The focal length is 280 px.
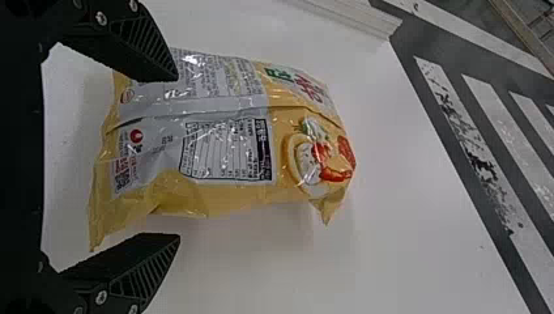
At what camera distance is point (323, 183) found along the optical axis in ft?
0.694

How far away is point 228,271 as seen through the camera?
226 millimetres

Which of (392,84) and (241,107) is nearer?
(241,107)

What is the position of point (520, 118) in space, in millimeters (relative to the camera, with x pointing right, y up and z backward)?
(2597, 406, -3052)

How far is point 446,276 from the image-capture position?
328 mm

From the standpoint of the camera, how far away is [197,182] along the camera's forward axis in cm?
18.1

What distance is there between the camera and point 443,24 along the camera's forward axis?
11.601 feet

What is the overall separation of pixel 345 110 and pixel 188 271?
29.3 centimetres

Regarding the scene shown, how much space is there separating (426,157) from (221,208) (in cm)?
36.1

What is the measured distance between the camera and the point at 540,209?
217.8 centimetres

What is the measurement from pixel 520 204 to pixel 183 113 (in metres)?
2.672

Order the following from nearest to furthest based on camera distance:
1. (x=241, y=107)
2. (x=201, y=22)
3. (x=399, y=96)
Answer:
1. (x=241, y=107)
2. (x=201, y=22)
3. (x=399, y=96)

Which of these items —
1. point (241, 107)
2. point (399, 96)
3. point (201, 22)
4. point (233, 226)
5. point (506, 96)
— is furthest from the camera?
point (506, 96)

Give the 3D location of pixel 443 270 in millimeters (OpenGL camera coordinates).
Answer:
(191, -135, -332)

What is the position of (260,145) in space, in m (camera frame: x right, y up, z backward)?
(-0.015, 0.007, -0.207)

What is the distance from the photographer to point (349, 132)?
15.11 inches

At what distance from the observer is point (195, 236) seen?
23.0 centimetres

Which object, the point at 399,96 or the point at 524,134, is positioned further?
the point at 524,134

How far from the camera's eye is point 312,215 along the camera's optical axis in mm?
291

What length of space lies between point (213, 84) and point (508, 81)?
177.83 inches

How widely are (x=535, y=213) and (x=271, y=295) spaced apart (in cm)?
269.7

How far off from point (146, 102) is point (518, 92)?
4531 mm

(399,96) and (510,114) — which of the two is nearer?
(399,96)
